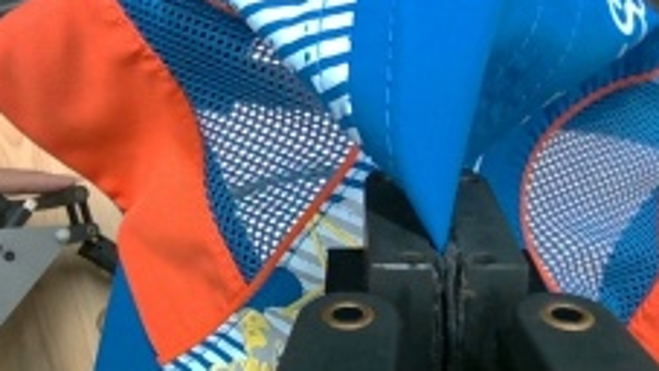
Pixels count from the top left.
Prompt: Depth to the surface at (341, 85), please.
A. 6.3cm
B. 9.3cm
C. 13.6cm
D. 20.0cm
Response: B

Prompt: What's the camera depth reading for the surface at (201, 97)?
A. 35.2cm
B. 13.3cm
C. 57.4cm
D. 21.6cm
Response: B

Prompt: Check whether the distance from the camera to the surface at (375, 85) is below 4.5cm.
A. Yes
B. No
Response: B

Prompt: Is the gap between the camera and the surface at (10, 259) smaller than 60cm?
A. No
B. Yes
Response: B

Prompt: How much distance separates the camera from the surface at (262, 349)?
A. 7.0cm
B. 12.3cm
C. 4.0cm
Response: B

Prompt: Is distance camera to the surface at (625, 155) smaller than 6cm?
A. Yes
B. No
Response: B

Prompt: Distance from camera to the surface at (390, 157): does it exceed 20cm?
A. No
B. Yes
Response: A

